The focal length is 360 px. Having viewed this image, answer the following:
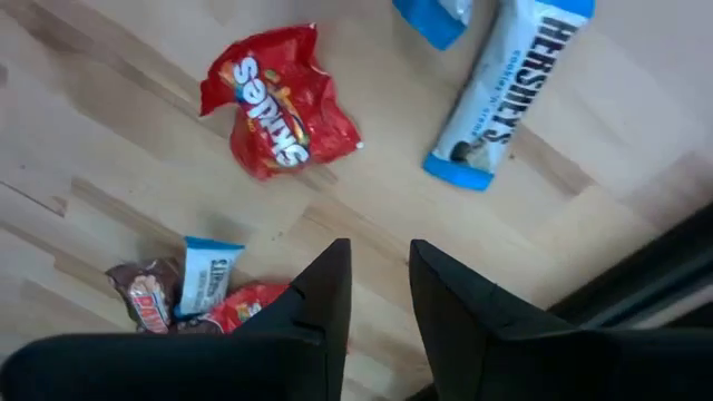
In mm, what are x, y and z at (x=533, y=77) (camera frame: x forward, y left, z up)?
(141, -70, 47)

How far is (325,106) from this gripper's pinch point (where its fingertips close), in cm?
8.7

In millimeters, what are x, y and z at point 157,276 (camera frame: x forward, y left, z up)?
(232, 127, -51)

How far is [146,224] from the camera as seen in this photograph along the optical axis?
23.2 centimetres

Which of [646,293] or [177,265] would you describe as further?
[177,265]

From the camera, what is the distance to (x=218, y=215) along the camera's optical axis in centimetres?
21.9

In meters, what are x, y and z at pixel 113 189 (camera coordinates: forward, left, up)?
(0.223, 0.150, 0.005)

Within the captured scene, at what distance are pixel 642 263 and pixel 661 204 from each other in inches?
1.26

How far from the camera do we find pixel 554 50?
0.136 m

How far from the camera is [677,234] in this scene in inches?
6.87

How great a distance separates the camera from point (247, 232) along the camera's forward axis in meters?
0.222

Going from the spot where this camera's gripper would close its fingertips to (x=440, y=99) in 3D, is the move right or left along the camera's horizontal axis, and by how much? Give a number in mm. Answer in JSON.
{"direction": "right", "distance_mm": 29}

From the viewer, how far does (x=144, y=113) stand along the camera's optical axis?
193 millimetres

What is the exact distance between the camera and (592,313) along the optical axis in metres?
0.194

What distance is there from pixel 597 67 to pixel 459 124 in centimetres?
5.9

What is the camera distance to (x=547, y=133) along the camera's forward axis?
0.164 metres

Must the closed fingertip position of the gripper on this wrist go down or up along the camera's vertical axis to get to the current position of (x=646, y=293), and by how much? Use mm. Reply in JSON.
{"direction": "down", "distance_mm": 29}

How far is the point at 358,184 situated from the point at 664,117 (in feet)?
0.458

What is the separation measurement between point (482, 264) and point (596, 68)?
11.2 centimetres

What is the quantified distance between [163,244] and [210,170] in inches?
2.89

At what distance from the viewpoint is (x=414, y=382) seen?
27.0 centimetres

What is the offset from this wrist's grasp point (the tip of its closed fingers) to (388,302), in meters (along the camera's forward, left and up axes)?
(0.124, -0.011, -0.049)

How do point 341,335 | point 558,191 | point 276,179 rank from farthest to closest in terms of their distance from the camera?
point 276,179 > point 558,191 > point 341,335

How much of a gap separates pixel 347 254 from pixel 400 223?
0.111 m

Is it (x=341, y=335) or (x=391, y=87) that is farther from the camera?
(x=391, y=87)

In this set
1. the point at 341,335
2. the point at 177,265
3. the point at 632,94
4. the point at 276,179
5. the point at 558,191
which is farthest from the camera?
the point at 177,265

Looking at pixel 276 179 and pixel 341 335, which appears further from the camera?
pixel 276 179
